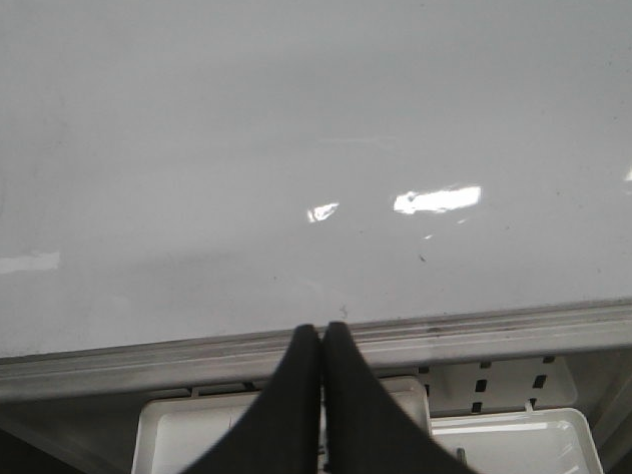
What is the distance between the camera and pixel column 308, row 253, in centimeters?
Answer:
22.2 centimeters
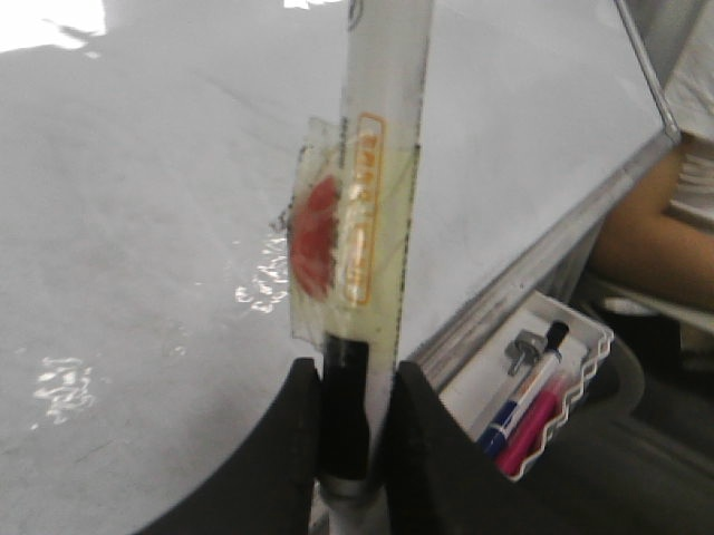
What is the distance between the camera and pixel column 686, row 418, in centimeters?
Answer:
78.3 centimeters
